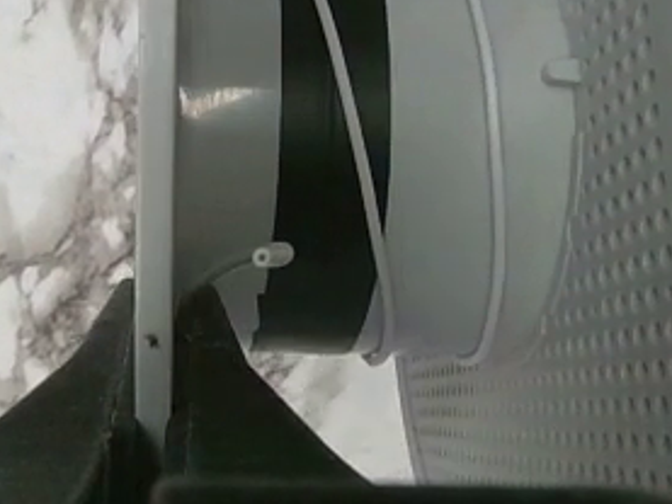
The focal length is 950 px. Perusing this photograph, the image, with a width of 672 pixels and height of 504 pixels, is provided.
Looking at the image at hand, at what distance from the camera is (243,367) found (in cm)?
10.7

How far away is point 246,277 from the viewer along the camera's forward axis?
0.152m

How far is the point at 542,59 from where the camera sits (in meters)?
0.151

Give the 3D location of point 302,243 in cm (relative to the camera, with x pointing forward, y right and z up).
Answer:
(15.0, -0.6, 0.1)

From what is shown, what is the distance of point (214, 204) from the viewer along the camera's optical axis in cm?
14.5

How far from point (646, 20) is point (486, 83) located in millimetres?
26

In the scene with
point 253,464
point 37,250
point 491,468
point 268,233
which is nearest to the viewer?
point 253,464

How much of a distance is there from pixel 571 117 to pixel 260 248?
52 mm

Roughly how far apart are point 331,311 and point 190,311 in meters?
0.035

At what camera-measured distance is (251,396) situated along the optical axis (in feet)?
0.322

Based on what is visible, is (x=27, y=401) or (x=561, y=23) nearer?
(x=27, y=401)

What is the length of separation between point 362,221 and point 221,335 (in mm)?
39

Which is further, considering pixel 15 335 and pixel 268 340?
pixel 15 335

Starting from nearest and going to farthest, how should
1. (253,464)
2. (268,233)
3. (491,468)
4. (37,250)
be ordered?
(253,464) → (268,233) → (491,468) → (37,250)

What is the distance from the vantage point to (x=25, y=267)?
49.7cm

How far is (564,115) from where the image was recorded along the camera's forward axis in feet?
0.491

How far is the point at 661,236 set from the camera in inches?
5.03

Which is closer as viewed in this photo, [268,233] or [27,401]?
[27,401]

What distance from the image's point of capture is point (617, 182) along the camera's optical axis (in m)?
0.138

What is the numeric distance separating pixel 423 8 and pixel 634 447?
0.236 ft

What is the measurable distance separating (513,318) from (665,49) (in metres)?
0.050

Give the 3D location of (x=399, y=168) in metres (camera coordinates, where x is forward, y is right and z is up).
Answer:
(0.148, 0.009, 0.013)

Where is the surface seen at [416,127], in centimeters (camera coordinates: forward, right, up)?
(14.7, 1.2, 1.9)
